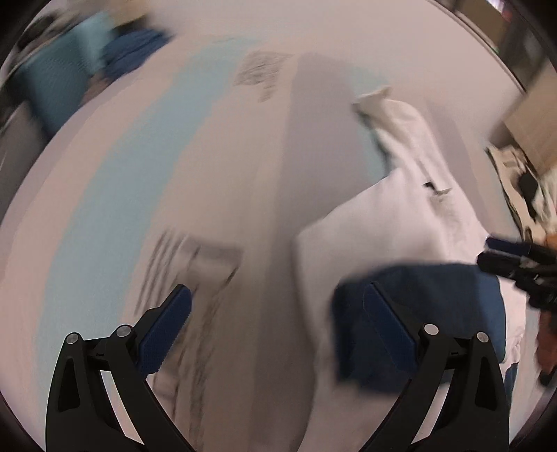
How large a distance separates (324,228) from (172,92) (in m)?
0.40

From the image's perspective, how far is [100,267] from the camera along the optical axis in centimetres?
17.8

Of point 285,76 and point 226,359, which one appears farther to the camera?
point 285,76

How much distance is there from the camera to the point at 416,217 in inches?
10.51

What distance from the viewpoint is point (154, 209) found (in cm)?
22.5

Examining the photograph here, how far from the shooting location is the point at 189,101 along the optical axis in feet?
1.08

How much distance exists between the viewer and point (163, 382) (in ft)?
0.46

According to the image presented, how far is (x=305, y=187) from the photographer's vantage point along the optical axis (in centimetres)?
27.4

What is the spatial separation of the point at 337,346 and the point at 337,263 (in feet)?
0.26

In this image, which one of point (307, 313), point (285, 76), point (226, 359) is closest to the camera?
point (226, 359)

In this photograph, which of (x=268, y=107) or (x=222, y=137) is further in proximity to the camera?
(x=268, y=107)

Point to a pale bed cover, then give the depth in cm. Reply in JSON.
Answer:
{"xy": [216, 195], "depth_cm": 24.7}

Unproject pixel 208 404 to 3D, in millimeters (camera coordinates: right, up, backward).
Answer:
(-62, -158, -137)

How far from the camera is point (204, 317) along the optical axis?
0.591 feet

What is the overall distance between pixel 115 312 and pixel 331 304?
0.21 m

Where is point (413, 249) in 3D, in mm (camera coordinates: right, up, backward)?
(177, -27, -238)

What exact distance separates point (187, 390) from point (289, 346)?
0.11 meters

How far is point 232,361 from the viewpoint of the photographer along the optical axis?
16.4 centimetres
